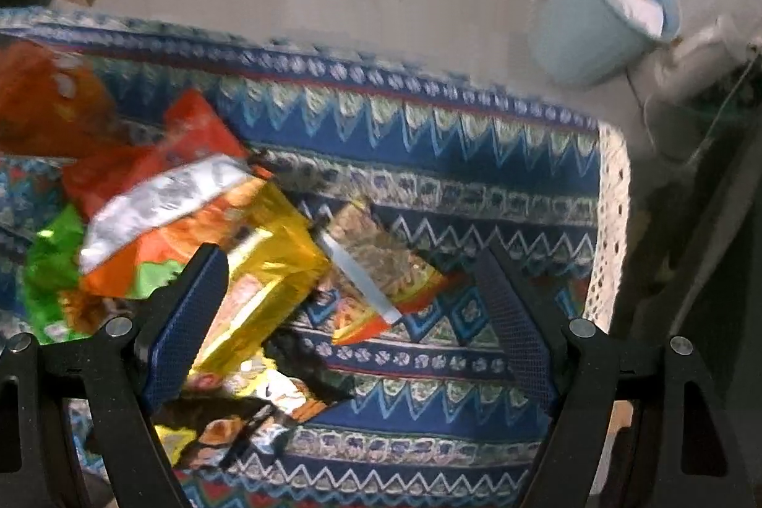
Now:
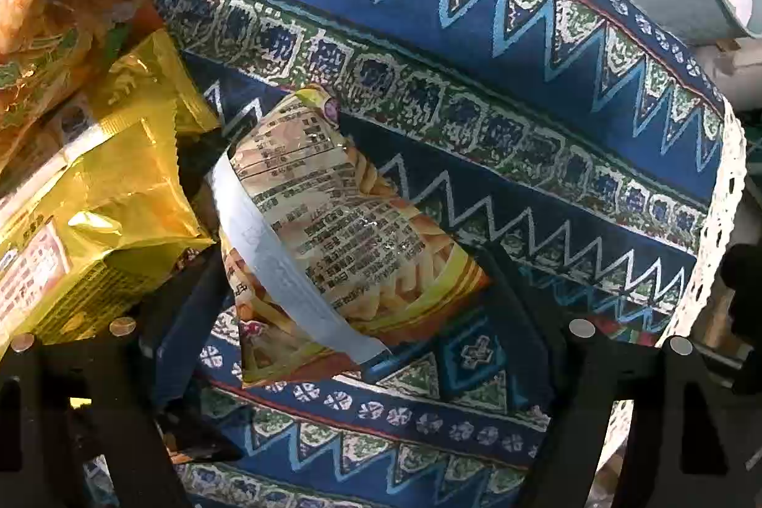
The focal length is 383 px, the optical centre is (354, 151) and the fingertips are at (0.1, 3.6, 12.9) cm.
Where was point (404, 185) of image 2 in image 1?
[407, 232]
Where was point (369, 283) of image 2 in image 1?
[393, 279]
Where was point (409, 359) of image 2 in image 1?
[434, 322]
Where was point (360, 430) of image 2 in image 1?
[418, 376]
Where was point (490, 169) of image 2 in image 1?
[449, 212]
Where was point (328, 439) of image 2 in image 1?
[400, 387]
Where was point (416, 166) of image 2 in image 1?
[411, 221]
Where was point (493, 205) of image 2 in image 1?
[454, 230]
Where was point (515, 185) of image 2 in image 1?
[464, 216]
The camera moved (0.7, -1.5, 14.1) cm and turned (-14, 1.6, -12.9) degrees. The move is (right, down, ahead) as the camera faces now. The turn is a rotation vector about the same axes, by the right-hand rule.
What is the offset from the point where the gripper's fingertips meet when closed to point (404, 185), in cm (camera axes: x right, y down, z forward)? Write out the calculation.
In image 1: (407, 232)
Lens distortion: too large to triangulate
Depth ≈ 13.7 cm
Right of the camera = (x − centre x) × depth ÷ focal length = (404 − 354) × 13.7 ÷ 383 = 1.8 cm
Down from the camera = (y − centre y) × depth ÷ focal length = (185 − 151) × 13.7 ÷ 383 = 1.2 cm
From the fingertips = (right, down, depth) − fingertips = (1.8, 1.2, 13.7) − (0.1, 3.6, 12.9) = (1.7, -2.4, 0.8) cm
Between the fingers? no
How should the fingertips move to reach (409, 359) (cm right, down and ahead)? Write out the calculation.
In image 1: (434, 322)
Lens distortion: large, but it has little effect on this depth
Without the rotation = (434, 322) rotated by (14, -1.6, 12.9) degrees = (390, 230)
Parallax in y = 230 − 359 = -129 px
Pixels from centre = 230 − 151 = 79 px
Depth = (focal length × move down − pixels from centre × move ahead) ÷ parallax = (383 × (-1.5) − 79 × 14.1) ÷ (-129) = (-574.5 − 1113.9) ÷ (-129) = -1688.4 ÷ (-129) = 13.1 cm
Right of the camera ≈ 2.1 cm
Down from the camera ≈ 8.1 cm
From the fingertips = (right, down, depth) − fingertips = (2.1, 8.1, 13.1) − (0.1, 3.6, 12.9) = (2.0, 4.5, 0.2) cm
Between the fingers? no
